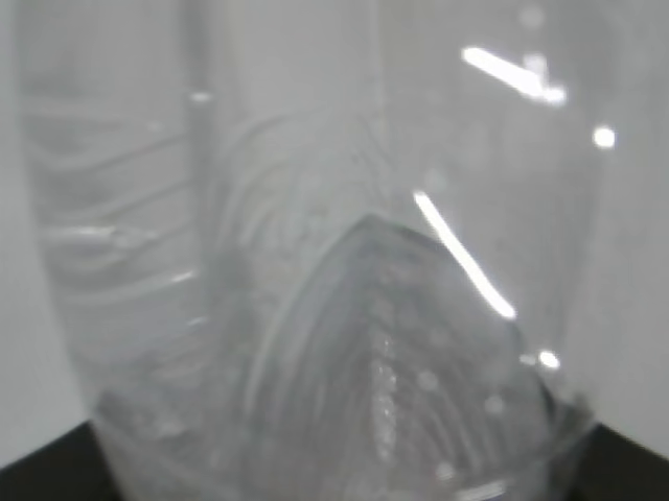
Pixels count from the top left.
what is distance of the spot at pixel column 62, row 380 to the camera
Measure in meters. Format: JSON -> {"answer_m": 0.332}
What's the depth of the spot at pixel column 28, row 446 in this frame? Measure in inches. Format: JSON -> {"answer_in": 12.0}
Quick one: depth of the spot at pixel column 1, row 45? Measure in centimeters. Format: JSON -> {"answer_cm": 28.4}
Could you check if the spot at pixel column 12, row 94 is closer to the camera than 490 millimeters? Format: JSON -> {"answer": true}
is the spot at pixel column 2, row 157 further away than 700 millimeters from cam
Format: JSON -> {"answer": false}
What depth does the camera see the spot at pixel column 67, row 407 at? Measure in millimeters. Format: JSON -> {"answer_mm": 338}
